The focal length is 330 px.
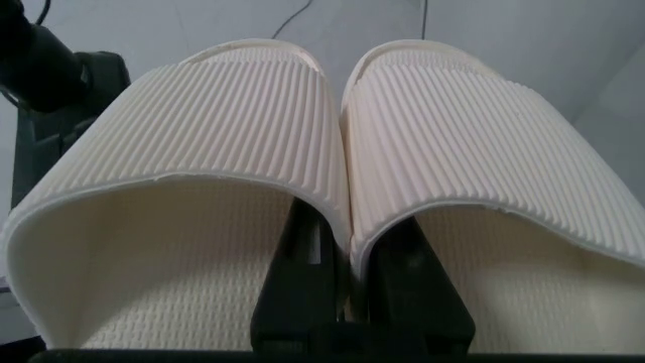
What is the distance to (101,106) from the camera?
0.38 metres

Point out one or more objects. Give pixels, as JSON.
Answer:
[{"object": "white slippers", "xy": [232, 131]}]

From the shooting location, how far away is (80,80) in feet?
1.23

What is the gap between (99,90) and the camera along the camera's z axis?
1.264 ft

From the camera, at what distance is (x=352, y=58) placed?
83.5cm

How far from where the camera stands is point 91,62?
1.287 feet

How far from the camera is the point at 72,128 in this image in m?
0.37
